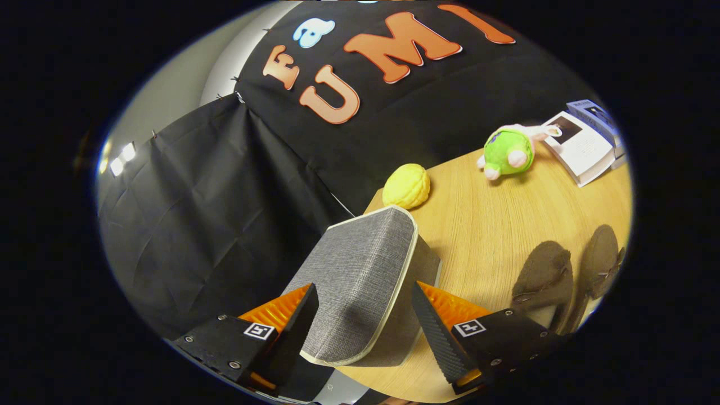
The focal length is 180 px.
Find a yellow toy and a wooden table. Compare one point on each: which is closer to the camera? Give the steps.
Yellow toy: pixel (406, 185), depth ~ 49.9 cm
Wooden table: pixel (484, 224), depth ~ 31.3 cm
Comparison: 31.3 < 49.9
Closer: wooden table
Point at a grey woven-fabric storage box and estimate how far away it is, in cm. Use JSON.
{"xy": [360, 275], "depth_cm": 18.3}
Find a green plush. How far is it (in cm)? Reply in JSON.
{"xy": [508, 152], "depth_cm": 26.3}
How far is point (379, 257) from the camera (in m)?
0.202
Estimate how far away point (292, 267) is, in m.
0.870
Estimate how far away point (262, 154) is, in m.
0.937
